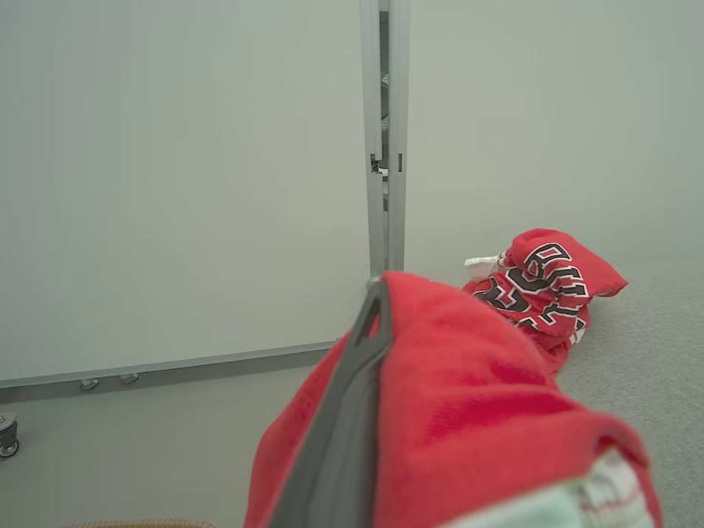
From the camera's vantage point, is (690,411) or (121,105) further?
(121,105)

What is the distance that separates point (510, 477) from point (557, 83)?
2.723 ft

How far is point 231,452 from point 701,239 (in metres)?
1.25

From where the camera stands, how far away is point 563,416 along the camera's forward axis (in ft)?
0.20

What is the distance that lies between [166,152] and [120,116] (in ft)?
0.28

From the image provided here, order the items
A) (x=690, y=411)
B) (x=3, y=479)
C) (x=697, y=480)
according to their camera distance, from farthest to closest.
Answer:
(x=3, y=479) → (x=690, y=411) → (x=697, y=480)

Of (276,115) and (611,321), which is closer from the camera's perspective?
(611,321)

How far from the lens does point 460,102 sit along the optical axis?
676 millimetres

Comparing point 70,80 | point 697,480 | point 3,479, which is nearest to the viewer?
point 697,480

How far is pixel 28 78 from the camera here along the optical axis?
1.930ft

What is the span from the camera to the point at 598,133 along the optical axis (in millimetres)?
723

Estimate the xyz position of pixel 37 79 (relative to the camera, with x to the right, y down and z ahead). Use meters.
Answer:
(-0.505, -0.296, 0.591)

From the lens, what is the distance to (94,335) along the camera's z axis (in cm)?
78.3

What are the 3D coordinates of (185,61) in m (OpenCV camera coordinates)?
(-0.274, -0.334, 0.606)

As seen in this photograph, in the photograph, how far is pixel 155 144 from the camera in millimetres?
652

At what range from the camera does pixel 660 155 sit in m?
0.76

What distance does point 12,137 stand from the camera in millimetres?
621

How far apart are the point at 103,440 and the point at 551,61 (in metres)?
1.16

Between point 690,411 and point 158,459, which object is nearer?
point 690,411

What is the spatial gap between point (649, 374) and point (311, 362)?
28.53 inches

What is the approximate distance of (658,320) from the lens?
369 mm

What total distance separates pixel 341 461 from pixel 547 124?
0.83 meters

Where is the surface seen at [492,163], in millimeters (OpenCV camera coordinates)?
(294, -209, 729)
